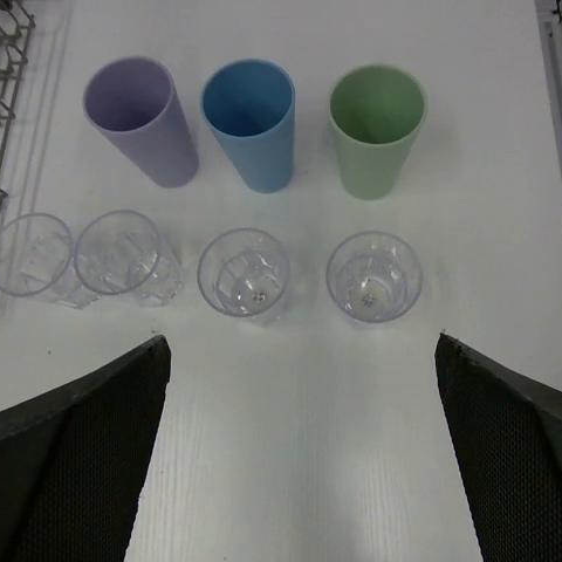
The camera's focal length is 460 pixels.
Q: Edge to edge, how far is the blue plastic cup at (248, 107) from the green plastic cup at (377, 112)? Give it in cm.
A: 3.1 cm
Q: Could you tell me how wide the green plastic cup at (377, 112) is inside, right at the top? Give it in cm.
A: 7.9 cm
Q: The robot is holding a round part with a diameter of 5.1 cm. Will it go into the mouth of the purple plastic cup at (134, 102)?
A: yes
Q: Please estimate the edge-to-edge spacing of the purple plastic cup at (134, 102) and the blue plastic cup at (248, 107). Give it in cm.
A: 2.2 cm
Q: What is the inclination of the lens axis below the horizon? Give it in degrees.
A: 72°
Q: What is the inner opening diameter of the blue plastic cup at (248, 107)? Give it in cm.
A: 8.0 cm
